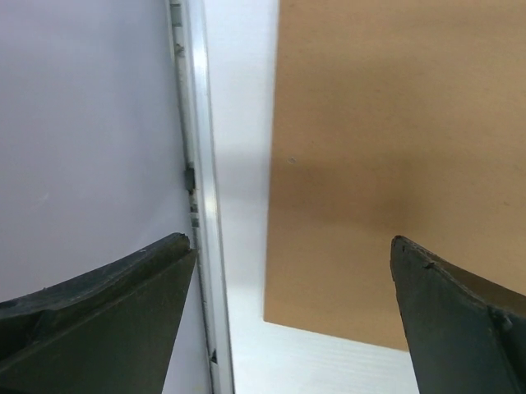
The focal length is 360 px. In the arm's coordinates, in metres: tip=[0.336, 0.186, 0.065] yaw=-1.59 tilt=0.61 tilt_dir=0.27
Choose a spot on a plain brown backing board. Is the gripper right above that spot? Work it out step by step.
Plain brown backing board: at (461, 135)
Spot straight below the gripper: (312, 203)
Gap right in the picture ≈ 0.073 m
Gap up in the picture ≈ 0.040 m
Picture right, in the arm's axes = (cos(yaw), sin(yaw)) = (cos(-1.59), sin(-1.59)) = (-0.019, -1.000)
Picture up, in the arm's axes = (-sin(yaw), cos(yaw)) = (1.000, -0.019)
Move = gap right * picture right + gap up * picture up = 0.073 * (-0.019, -1.000) + 0.040 * (1.000, -0.019) = (0.039, -0.074) m
Goal = tip + move = (0.336, 0.186) + (0.039, -0.074) = (0.375, 0.112) m
Distance to move = sqrt(0.039^2 + (-0.074)^2) = 0.084 m
Lined up (within 0.02 m)? 0.084 >= 0.02, so no
